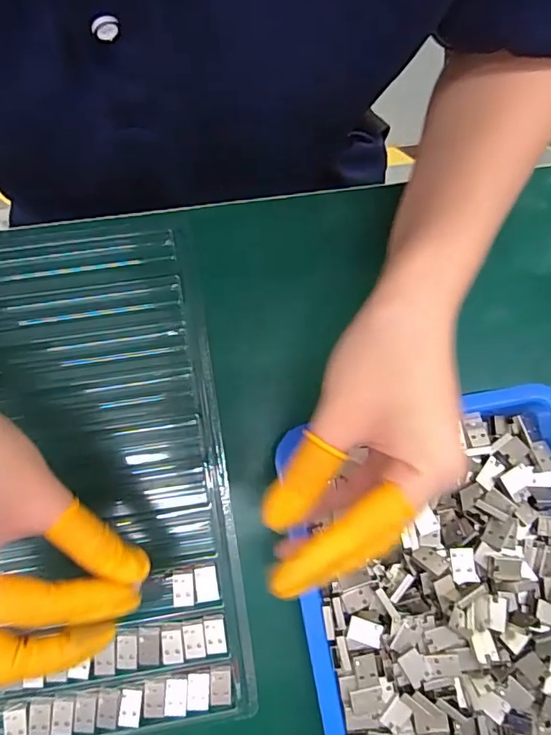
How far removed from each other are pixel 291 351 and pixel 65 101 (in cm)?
17.9

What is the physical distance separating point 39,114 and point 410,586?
306 mm

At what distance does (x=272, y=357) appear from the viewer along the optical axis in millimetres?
331

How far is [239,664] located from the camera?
27.1 cm

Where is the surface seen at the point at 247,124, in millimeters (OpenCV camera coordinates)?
(-14, -119, 258)

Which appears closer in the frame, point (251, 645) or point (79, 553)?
point (79, 553)

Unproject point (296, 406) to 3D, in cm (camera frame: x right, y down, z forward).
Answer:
(1.3, 2.6, 32.4)

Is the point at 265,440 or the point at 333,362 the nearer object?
the point at 333,362

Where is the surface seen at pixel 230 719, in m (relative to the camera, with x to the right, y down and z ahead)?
(-0.026, 0.201, 0.269)

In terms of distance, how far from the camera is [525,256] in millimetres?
332

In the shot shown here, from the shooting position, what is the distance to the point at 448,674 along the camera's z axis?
0.255 m

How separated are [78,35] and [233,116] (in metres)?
0.073

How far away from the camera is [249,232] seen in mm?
326

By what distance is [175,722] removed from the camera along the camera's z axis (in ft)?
0.852

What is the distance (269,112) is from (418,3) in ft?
0.248

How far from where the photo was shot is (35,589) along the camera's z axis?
0.192 meters

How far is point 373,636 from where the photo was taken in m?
0.264

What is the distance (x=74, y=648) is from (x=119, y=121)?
24.2 cm

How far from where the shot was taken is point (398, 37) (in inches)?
9.59

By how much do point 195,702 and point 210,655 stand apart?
0.026 meters

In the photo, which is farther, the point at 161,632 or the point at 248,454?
the point at 248,454
